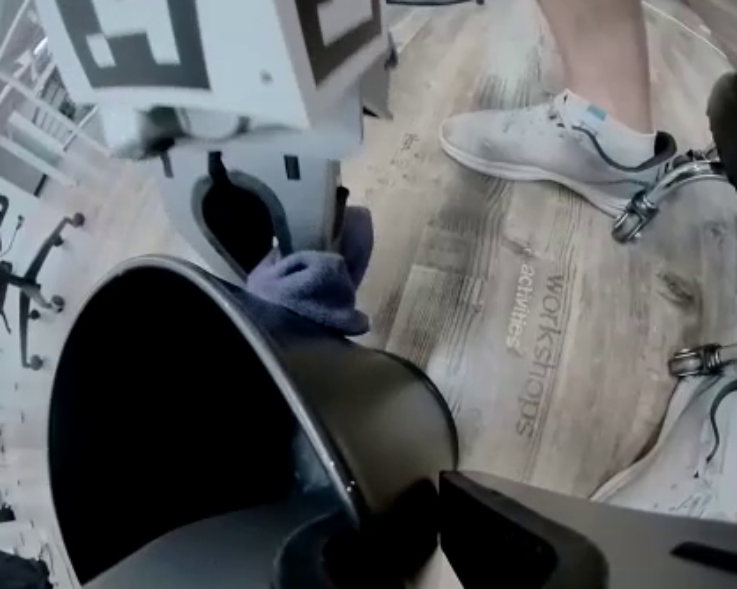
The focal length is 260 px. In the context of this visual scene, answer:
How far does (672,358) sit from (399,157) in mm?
469

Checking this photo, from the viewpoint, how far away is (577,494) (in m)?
0.18

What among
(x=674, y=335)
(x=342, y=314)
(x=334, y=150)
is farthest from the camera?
(x=674, y=335)

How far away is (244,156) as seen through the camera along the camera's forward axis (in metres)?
0.11

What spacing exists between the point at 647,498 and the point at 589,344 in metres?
0.18

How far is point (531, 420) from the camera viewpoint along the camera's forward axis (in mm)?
228

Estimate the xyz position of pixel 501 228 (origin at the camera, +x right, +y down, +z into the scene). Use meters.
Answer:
(0.165, -0.090, 0.313)

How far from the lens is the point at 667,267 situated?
21.9 cm

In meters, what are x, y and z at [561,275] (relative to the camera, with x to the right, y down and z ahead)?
(0.227, -0.030, 0.268)

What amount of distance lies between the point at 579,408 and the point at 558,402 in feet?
0.09

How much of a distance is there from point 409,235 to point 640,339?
1.056 ft

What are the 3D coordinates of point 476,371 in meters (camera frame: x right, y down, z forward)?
(0.118, 0.083, 0.267)

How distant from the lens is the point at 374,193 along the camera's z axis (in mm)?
393

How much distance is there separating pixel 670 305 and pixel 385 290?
375 mm

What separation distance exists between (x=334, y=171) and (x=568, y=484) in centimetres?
34.8

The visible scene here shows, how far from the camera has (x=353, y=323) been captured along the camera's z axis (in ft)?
0.46

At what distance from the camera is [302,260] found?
0.13 m

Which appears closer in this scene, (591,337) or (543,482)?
(543,482)

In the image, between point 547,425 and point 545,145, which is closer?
point 547,425

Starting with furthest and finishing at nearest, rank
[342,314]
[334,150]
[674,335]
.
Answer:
[674,335] > [342,314] > [334,150]

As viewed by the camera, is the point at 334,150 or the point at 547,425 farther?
the point at 547,425

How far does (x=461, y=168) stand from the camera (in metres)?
0.36

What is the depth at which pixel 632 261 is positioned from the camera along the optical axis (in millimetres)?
240
